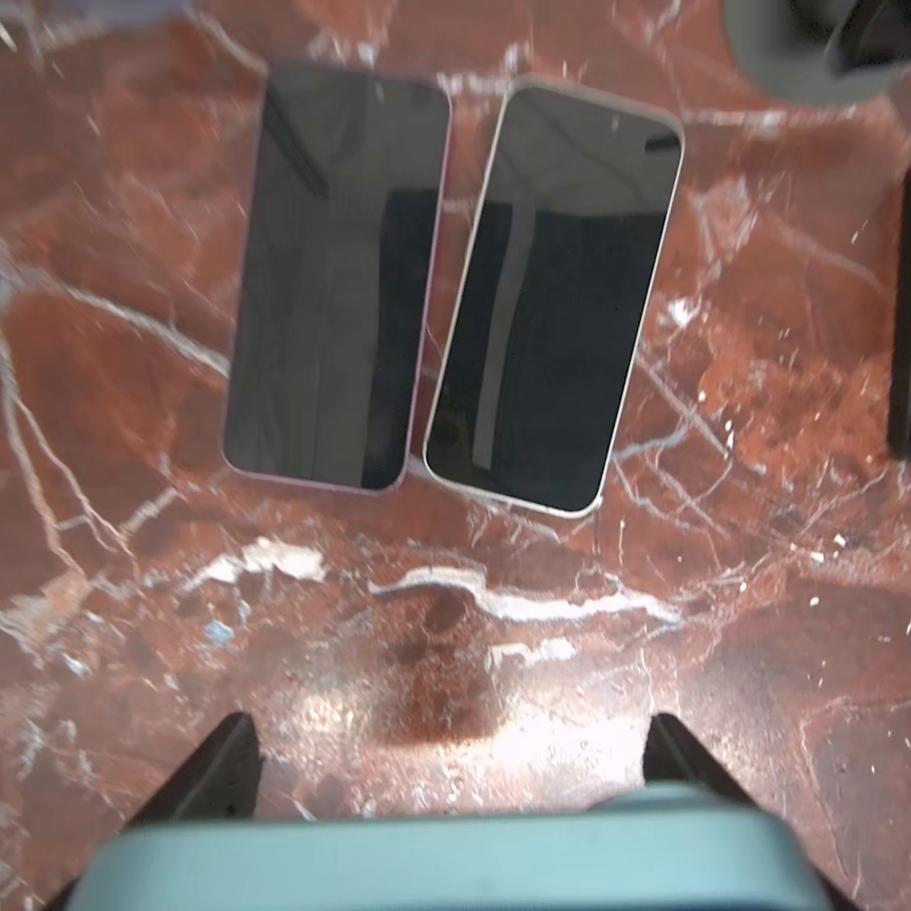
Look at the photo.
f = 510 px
Q1. Scanning the image from left to right, is the purple-edged phone @ 335,275 passed before the silver-edged phone @ 555,297?
A1. yes

Q2. To approach the purple-edged phone @ 335,275 from the side facing the silver-edged phone @ 555,297, do I come in from the left or right, in the camera view?
A2. right

